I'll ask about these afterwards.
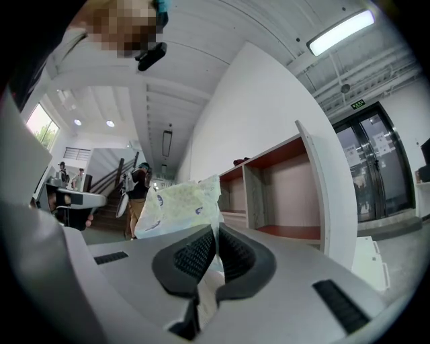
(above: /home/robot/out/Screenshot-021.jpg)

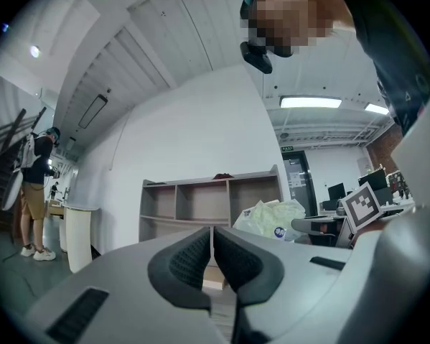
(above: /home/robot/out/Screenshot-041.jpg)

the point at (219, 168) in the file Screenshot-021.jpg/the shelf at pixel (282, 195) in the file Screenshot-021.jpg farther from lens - the point at (219, 168) in the file Screenshot-021.jpg
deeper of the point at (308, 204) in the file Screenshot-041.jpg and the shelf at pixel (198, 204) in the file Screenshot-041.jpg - the point at (308, 204) in the file Screenshot-041.jpg
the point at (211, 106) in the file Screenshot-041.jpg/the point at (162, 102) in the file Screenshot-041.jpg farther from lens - the point at (162, 102) in the file Screenshot-041.jpg
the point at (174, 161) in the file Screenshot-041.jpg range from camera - 91.8 centimeters
